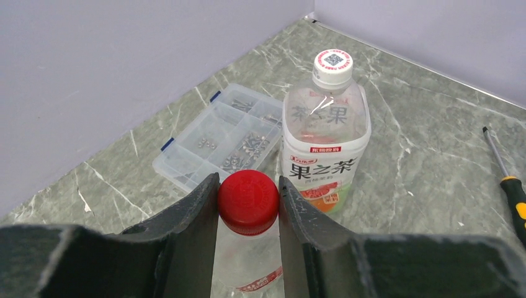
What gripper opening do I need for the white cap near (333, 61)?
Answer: 1.1 inches
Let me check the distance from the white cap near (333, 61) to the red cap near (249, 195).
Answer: 5.1 inches
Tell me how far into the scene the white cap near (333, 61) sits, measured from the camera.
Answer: 7.9 inches
